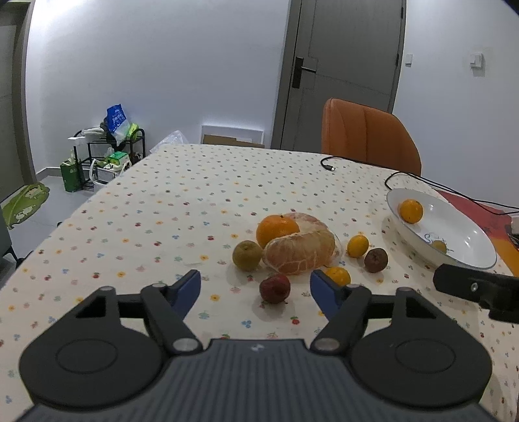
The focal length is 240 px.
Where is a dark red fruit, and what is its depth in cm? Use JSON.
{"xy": [275, 288], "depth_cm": 18.2}
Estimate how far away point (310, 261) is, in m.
0.217
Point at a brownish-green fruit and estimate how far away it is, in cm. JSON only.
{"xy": [247, 256], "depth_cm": 21.0}
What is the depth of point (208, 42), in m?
1.348
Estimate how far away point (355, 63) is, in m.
1.386
